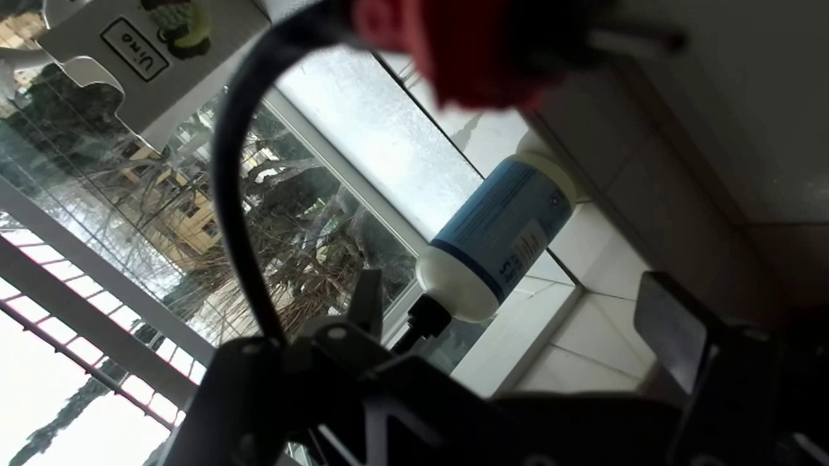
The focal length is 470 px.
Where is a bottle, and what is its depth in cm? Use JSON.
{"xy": [488, 246], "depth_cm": 31.1}
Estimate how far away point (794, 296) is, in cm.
40.5
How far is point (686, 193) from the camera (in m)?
0.373
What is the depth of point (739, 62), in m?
0.295
